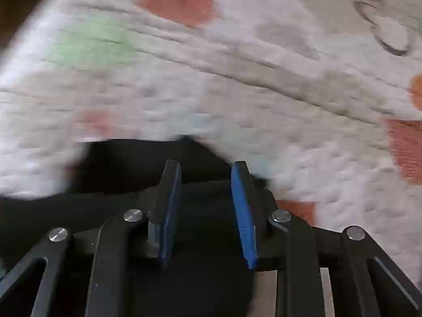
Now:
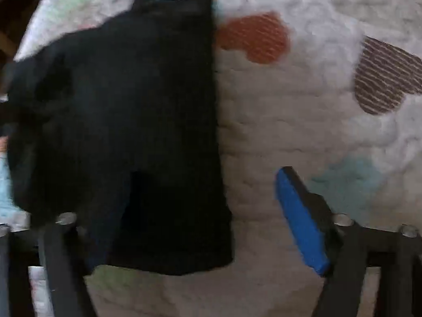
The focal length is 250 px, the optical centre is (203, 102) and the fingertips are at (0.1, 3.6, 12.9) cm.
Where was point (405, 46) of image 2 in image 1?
[393, 259]
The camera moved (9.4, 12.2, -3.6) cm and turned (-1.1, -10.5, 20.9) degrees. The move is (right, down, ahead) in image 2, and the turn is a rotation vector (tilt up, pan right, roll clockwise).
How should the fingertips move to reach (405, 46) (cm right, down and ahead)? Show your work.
Same point in image 1: (393, 259)
Lens distortion: too large to triangulate
Depth by eye ≈ 15.8 cm
Right of the camera ≈ 17.4 cm
Down from the camera ≈ -4.8 cm
From the fingertips = (right, down, depth) - fingertips = (17.4, -4.8, 15.8) - (0.1, 3.6, 12.9) = (17.3, -8.4, 2.9) cm
Between the fingers? no
